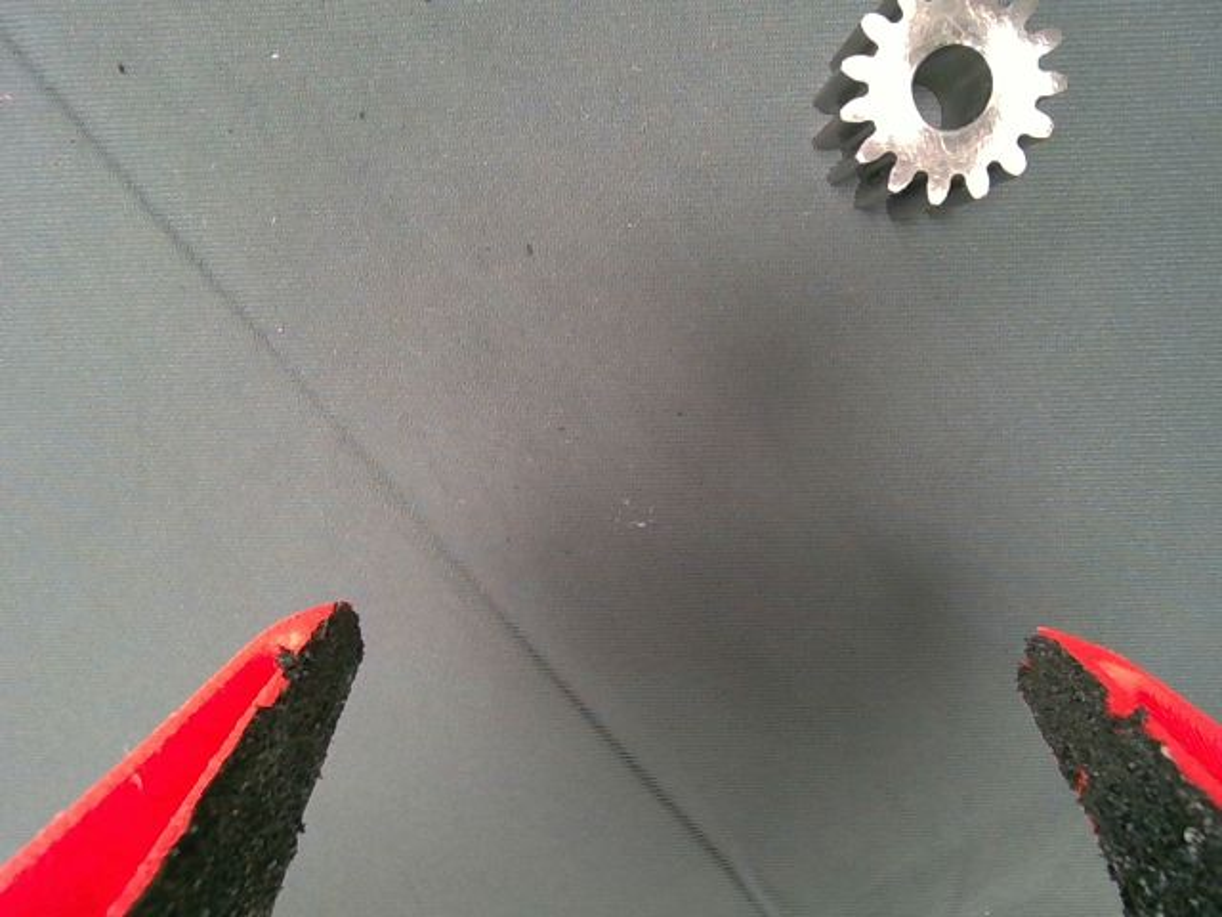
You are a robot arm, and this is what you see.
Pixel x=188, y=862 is 12.2 centimeters above the tabletop.
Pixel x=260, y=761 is 11.1 centimeters above the tabletop.
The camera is 17.5 centimeters above the tabletop.
